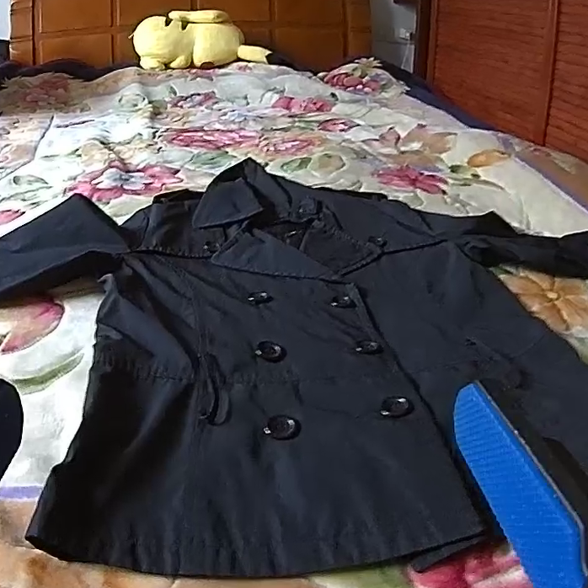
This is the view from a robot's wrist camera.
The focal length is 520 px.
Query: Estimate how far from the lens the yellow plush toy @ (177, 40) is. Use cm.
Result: 160.8 centimeters.
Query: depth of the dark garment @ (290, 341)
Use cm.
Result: 46.2 centimeters.
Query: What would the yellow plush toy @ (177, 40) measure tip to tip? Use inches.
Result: 14.4 inches.
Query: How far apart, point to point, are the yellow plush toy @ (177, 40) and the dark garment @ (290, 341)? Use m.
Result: 1.385 meters.
